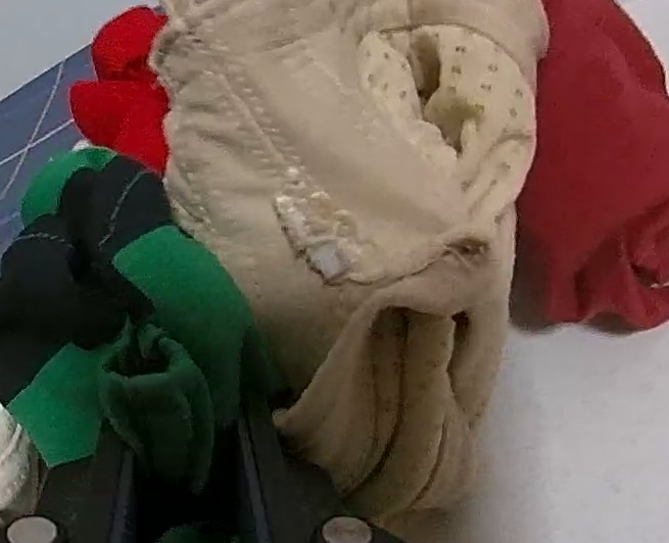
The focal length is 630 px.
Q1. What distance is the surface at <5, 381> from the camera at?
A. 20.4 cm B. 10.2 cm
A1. B

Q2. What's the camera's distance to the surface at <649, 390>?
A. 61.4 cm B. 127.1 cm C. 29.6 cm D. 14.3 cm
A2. D

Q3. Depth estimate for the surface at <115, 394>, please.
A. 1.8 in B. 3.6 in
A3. B

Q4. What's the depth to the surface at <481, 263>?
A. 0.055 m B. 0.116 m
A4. B

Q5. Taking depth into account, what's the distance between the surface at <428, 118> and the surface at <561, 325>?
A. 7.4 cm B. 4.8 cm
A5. A

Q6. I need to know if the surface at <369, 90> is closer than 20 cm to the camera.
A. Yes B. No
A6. A

